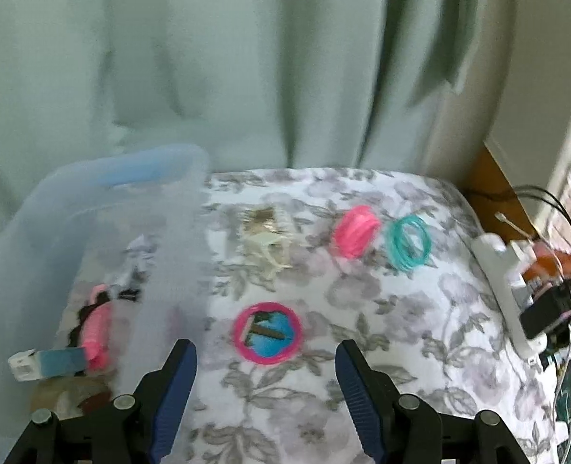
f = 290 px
Operator: how far away is point [326, 325] from the camera in this shot
Give it in inches. Roughly is fine. Just the number.
Robot: 12
Operator: I'm checking: point [112, 337] further than 8 inches from the camera? Return a boolean.
Robot: true
Operator: camera to point [185, 73] distance pls
Give it in inches. Roughly is fine. Just the number.
Robot: 13
Operator: Could you check if point [109, 180] is closer to the camera than 20 inches? Return a boolean.
Robot: true
